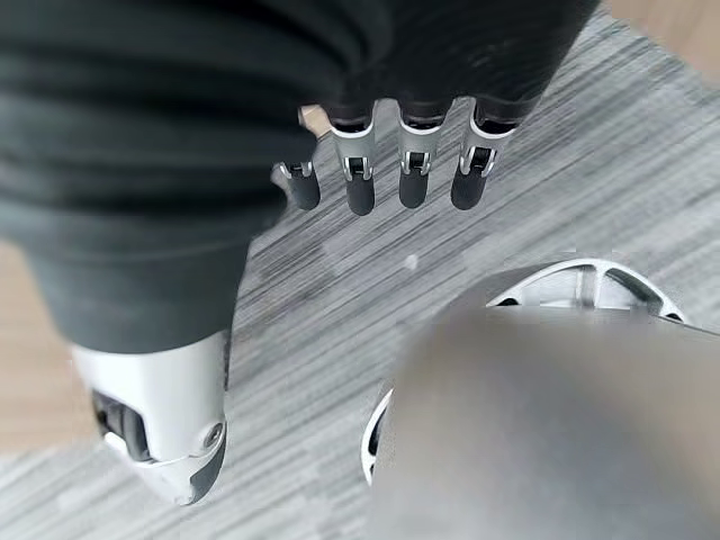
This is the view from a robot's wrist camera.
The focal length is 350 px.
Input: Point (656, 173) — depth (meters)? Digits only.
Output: 0.559
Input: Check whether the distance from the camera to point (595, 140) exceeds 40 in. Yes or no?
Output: No.
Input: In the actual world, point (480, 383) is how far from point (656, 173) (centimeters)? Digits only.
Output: 62.7
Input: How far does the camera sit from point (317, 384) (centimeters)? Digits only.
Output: 64.4
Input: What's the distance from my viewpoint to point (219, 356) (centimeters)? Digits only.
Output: 10.0
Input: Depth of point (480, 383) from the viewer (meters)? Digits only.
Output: 0.162
